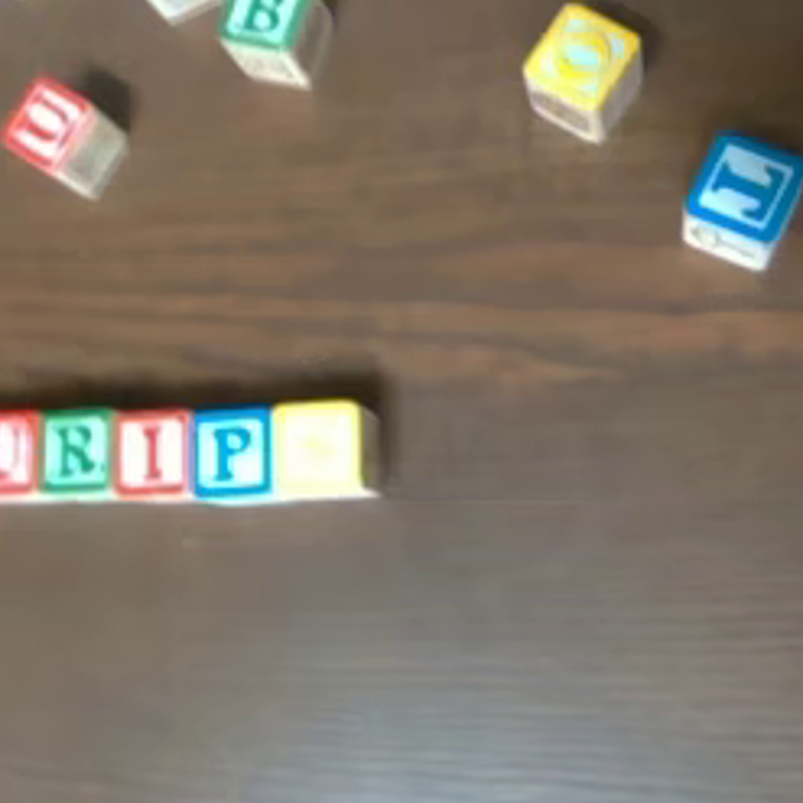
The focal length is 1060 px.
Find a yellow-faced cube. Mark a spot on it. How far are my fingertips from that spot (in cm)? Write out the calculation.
Where the fingertips would meet: at (377, 791), depth: about 9.5 cm
Yellow-faced cube: at (590, 53), depth: about 35.4 cm
Forward = object depth - fingertip depth = 35.4 - 9.5 = 25.9 cm
Right of the fingertips: about 7.1 cm
Down from the fingertips: about -15.3 cm
Distance = sqrt(forward^2 + right^2 + down^2) = sqrt(25.9^2 + 7.1^2 + (-15.3)^2) = 30.9 cm
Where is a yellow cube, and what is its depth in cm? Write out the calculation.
Location: (320, 427)
Opposite edges: (274, 450), (372, 450)
Size in pixels = 372 - 274 = 98 px
Actual size: about 3.3 cm
Distance from the camera = focal length * actual size / size in pixels = 1060 * 3.3 / 98 = 35.7 cm
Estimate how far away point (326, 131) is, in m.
0.41
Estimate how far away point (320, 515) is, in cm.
38.4
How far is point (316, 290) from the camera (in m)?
0.40
